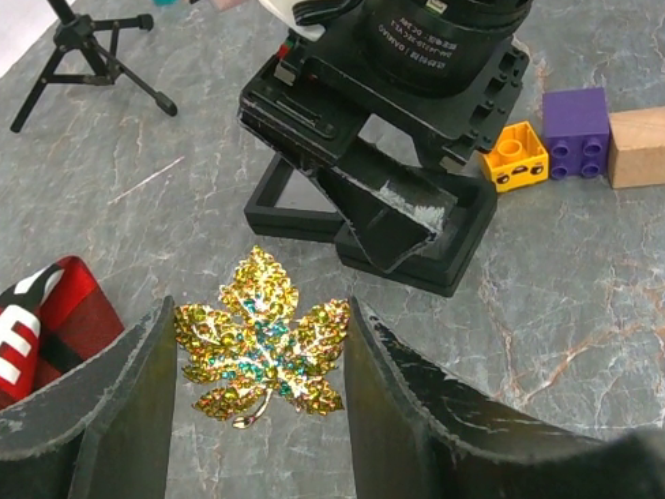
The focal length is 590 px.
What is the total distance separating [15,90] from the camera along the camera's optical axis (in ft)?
2.026

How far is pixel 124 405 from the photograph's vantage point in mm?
84

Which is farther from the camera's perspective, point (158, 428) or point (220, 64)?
point (220, 64)

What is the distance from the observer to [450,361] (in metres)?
0.299

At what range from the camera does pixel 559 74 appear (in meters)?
0.411

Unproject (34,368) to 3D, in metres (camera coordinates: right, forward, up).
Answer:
(-0.156, 0.293, -0.062)

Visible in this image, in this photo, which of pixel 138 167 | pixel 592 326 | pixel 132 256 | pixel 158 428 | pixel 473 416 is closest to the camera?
pixel 473 416

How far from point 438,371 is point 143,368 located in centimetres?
4.9

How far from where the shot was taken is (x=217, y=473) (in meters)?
0.289

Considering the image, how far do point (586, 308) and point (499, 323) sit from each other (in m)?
0.041

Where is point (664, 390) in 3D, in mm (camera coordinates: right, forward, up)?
(141, 268, -60)

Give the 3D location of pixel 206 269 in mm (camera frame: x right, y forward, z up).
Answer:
(-83, 377, -13)

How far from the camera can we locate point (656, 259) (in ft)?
1.008

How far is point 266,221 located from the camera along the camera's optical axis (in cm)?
37.3

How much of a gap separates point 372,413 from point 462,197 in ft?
0.823

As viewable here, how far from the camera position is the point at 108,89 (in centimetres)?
56.0

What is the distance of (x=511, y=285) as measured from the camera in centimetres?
31.7

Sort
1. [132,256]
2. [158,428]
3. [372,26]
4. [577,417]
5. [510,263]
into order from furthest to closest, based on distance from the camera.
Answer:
1. [132,256]
2. [510,263]
3. [577,417]
4. [372,26]
5. [158,428]

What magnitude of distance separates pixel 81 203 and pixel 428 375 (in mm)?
423

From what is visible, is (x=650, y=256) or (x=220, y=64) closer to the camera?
(x=650, y=256)

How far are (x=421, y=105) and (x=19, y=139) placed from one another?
46.0cm

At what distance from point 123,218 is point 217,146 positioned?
92mm

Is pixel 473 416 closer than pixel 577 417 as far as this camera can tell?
Yes
